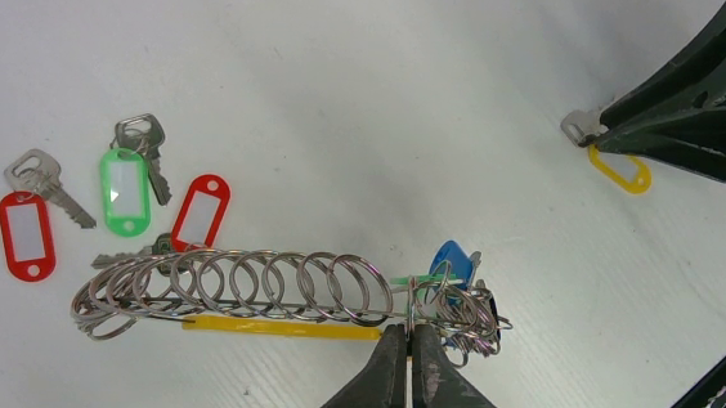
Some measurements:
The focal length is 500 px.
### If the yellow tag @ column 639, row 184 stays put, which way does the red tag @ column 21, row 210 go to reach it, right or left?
Right.

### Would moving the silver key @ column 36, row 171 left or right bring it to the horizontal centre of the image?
Right.

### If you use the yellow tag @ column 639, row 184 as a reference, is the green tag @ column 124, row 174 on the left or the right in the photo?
Left.

